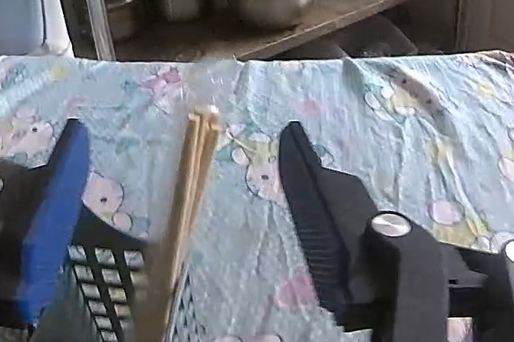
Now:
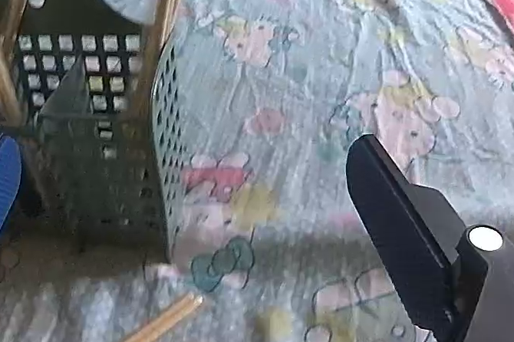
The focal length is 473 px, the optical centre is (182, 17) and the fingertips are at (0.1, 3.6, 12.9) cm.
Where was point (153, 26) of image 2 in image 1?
[161, 245]
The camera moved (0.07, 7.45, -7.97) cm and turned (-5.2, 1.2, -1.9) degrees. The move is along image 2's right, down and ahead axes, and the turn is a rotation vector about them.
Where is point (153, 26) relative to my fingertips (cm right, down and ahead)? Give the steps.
Match in image 1: (161, 245)
Lens distortion: too large to triangulate
Estimated depth ≈ 25.8 cm
Right of the camera = (x − centre x) × depth ÷ focal length = (153 − 182) × 25.8 ÷ 473 = -1.6 cm
Down from the camera = (y − centre y) × depth ÷ focal length = (26 − 17) × 25.8 ÷ 473 = 0.5 cm
From the fingertips = (right, down, depth) − fingertips = (-1.6, 0.5, 25.8) − (0.1, 3.6, 12.9) = (-1.7, -3.1, 12.9) cm
Between the fingers? no
